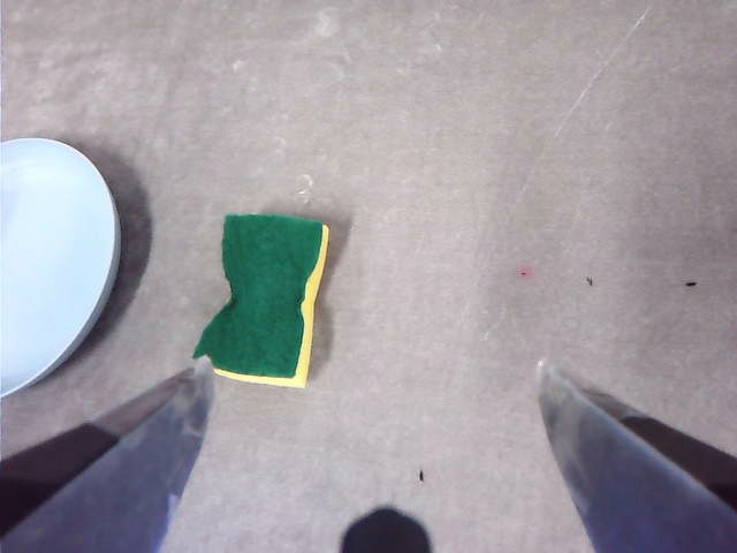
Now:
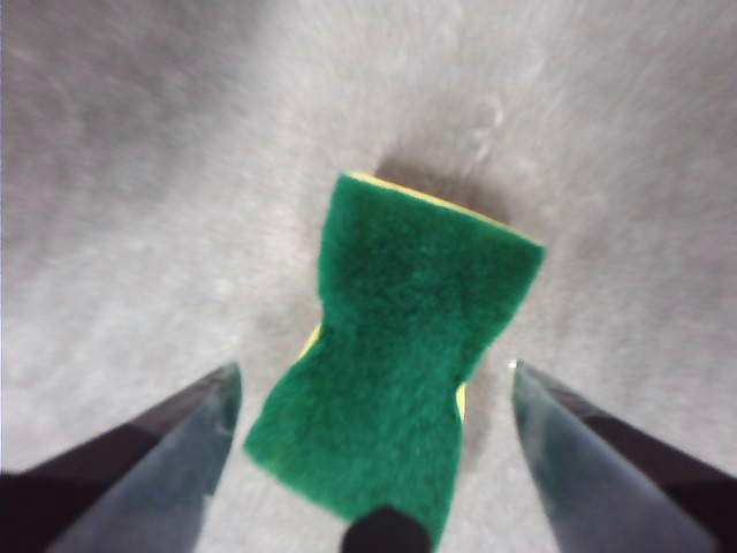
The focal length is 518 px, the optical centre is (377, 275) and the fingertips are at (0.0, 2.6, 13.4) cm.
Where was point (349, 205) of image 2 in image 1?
[230, 226]
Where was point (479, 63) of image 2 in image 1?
[297, 162]
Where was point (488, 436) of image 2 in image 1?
[334, 339]
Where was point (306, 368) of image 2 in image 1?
[221, 309]
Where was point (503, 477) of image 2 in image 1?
[345, 359]
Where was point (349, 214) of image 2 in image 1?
[231, 231]
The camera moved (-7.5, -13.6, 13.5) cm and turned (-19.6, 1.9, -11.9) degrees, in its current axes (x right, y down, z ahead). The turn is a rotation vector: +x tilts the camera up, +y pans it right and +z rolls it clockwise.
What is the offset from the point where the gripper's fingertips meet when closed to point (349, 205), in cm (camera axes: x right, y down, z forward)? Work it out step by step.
In image 1: (230, 226)
Lens distortion: small
Without the rotation = (230, 226) rotated by (19.6, -1.9, 11.9) degrees = (229, -3)
Shift in y = -3 - 205 = -208 px
Pixels from centre = -3 - 275 = -278 px
Depth = (focal length × move down - pixels from centre × move ahead) / shift = (518 × (-13.6) - (-278) × 13.5) / (-208) = (-7044.8 - (-3753)) / (-208) = -3291.8 / (-208) = 15.8 cm
Right of the camera = (x - centre x) × depth / focal length = (349 - 377) × 15.8 / 518 = -0.9 cm
Down from the camera = (y - centre y) × depth / focal length = (205 - 275) × 15.8 / 518 = -2.1 cm
From the fingertips = (right, down, depth) - fingertips = (-0.9, -2.1, 15.8) - (0.0, 2.6, 13.4) = (-0.9, -4.7, 2.4) cm
Between the fingers? no
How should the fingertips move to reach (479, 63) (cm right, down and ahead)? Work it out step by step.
In image 1: (297, 162)
Lens distortion: small
Without the rotation = (297, 162) rotated by (19.6, -1.9, 11.9) degrees = (315, -67)
Shift in x = 315 - 479 = -164 px
Pixels from centre = 315 - 377 = -62 px
Depth = (focal length × move right - pixels from centre × move ahead) / shift = (518 × (-7.5) - (-62) × 13.5) / (-164) = (-3885 - (-837)) / (-164) = -3048 / (-164) = 18.6 cm
Right of the camera = (x - centre x) × depth / focal length = (479 - 377) × 18.6 / 518 = 3.7 cm
Down from the camera = (y - centre y) × depth / focal length = (63 - 275) × 18.6 / 518 = -7.6 cm
From the fingertips = (right, down, depth) - fingertips = (3.7, -7.6, 18.6) - (0.0, 2.6, 13.4) = (3.7, -10.2, 5.2) cm
Between the fingers? no
